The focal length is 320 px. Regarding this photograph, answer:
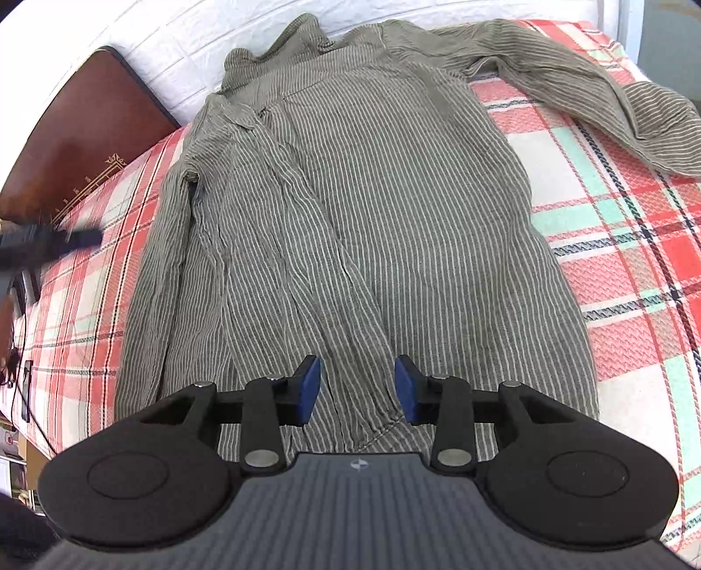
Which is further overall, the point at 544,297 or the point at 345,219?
the point at 345,219

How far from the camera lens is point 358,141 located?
0.878ft

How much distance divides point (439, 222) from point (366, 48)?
0.272 metres

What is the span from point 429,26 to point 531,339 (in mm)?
450

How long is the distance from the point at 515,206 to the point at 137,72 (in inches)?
23.34

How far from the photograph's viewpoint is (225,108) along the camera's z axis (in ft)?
1.246

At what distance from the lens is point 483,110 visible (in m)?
0.230

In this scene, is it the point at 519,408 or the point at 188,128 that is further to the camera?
the point at 188,128

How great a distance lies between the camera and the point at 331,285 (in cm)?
21.6

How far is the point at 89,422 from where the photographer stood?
0.282m

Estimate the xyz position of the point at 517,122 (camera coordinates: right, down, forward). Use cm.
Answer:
(13.9, -14.6, 22.6)

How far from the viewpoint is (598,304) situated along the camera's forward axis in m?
0.156

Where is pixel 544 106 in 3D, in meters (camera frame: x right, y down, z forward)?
(0.172, -0.169, 0.222)

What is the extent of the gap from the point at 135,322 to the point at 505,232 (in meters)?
0.340

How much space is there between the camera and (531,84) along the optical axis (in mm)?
231

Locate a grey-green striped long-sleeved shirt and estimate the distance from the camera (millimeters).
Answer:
(394, 211), 228 millimeters

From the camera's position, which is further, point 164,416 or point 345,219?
point 345,219

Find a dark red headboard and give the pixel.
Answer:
(88, 127)

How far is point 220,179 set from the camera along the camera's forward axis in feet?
1.072
